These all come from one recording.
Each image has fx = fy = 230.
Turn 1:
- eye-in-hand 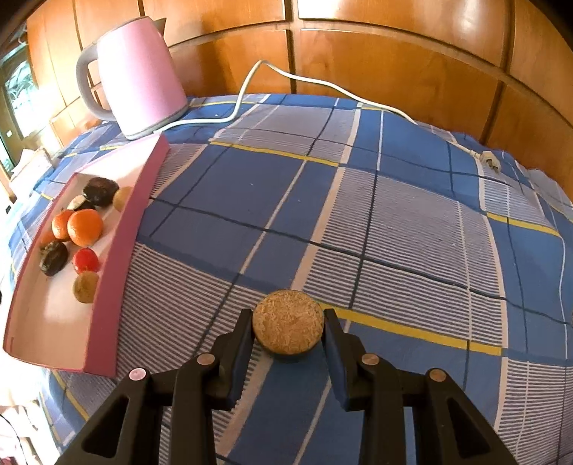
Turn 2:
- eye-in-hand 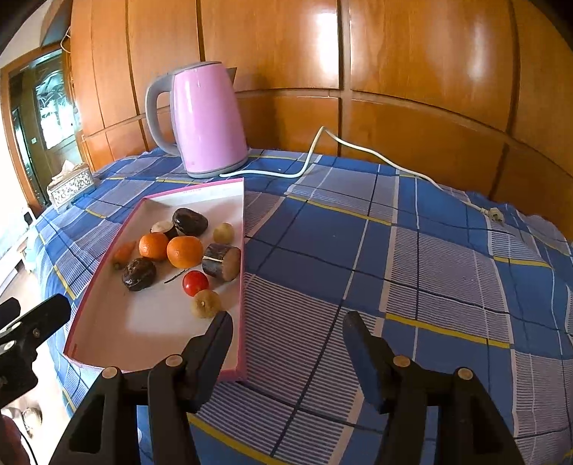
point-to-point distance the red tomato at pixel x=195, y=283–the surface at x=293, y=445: 16 centimeters.
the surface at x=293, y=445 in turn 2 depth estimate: 11 centimeters.
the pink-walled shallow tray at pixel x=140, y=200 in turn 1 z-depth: 19 centimeters.
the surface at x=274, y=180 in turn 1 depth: 22 centimeters.
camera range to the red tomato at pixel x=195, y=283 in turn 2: 20 centimeters.
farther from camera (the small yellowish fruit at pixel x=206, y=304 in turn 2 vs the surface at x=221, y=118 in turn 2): The surface at x=221, y=118 in turn 2.
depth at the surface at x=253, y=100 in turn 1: 38 centimeters.
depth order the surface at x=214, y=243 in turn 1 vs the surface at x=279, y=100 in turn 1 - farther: The surface at x=279, y=100 in turn 1.
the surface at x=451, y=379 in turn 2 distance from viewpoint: 6 centimeters.
